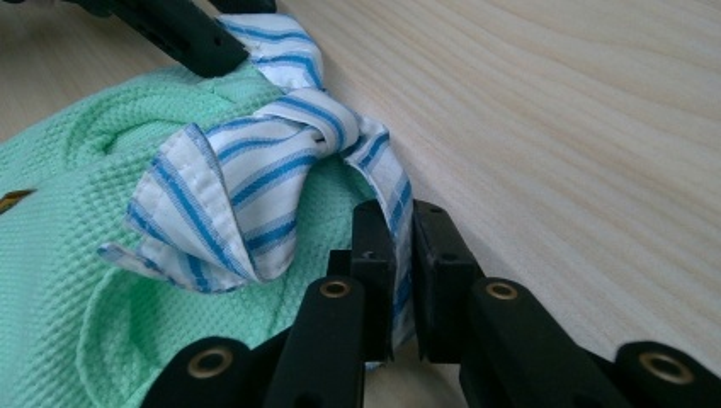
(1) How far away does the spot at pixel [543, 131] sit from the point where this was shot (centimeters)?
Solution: Looks like 12.7 cm.
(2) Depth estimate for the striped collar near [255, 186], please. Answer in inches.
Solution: About 3.4 in.
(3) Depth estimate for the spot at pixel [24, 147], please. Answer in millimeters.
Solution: 137 mm, roughly.
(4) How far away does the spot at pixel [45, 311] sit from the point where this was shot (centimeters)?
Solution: The camera is 8.6 cm from the spot at pixel [45, 311].
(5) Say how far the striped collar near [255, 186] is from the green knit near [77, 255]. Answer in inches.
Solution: Approximately 1.8 in.
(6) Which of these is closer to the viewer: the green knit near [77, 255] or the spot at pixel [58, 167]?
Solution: The nearer one is the green knit near [77, 255].
